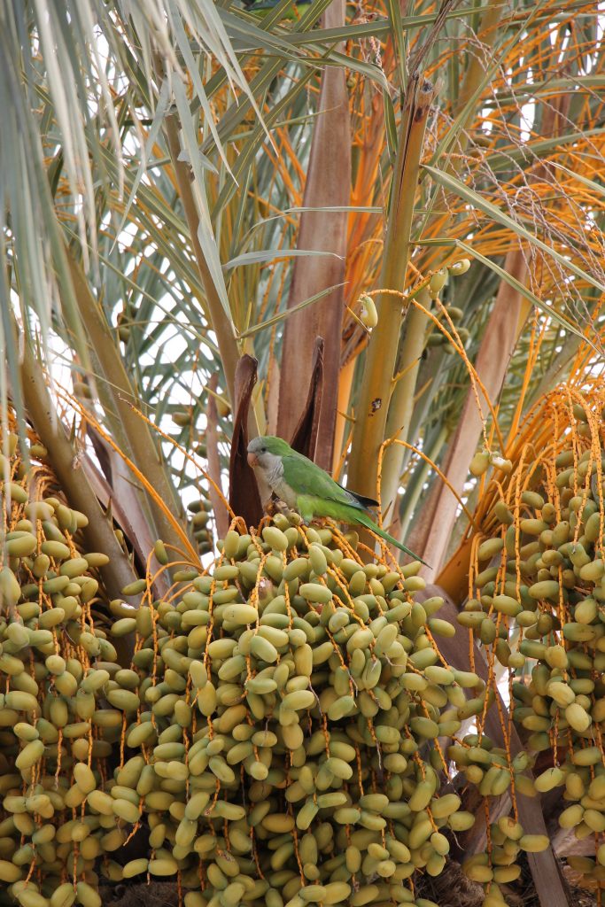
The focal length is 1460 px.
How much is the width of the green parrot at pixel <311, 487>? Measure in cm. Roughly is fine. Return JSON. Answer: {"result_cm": 7}
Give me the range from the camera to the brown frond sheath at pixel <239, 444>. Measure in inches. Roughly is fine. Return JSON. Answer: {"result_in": 76}
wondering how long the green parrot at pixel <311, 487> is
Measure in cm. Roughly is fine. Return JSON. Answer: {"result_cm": 29}
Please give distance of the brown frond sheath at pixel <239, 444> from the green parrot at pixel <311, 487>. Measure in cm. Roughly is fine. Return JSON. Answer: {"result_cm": 11}
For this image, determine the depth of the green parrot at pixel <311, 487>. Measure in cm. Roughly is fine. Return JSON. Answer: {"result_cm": 193}
